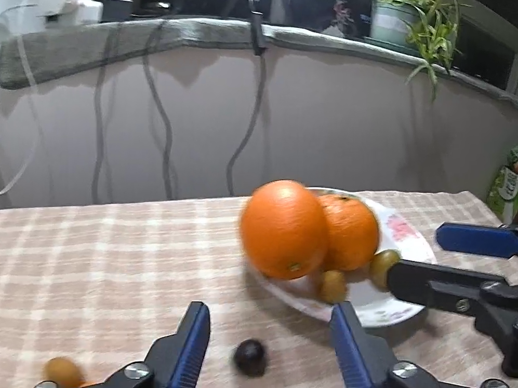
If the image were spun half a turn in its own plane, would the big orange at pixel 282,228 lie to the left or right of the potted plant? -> Right
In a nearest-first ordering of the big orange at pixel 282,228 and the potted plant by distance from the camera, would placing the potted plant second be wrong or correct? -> Correct
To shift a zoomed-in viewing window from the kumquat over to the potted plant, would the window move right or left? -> Right
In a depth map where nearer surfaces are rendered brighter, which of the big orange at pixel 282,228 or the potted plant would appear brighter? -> The big orange
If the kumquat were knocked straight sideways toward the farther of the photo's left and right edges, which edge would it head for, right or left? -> Right
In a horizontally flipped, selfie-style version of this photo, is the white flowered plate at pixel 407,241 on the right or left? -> Left
